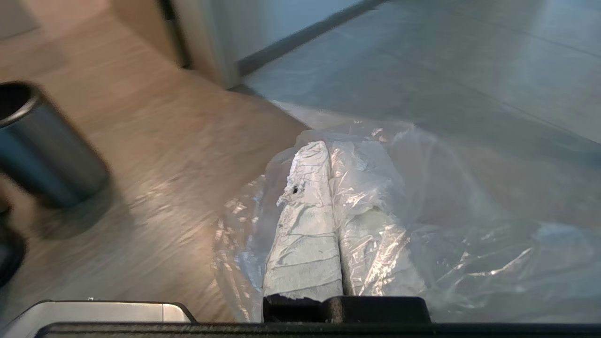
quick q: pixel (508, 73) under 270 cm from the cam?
yes
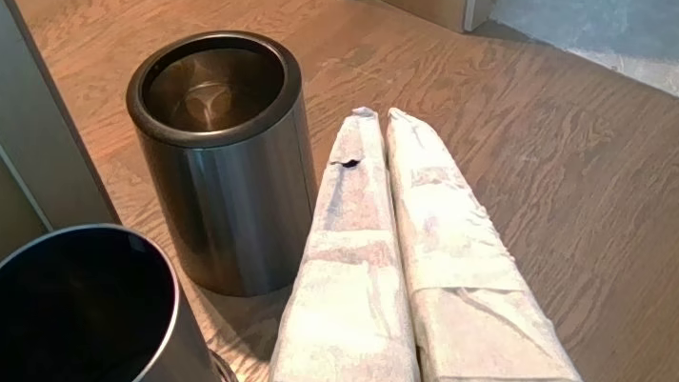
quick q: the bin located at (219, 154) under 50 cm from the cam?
no
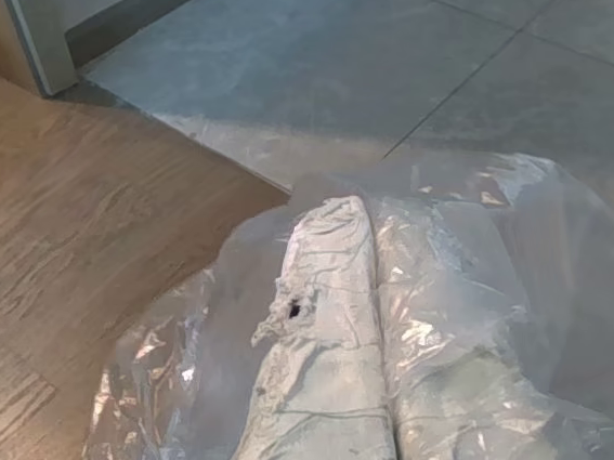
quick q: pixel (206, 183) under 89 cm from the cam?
no
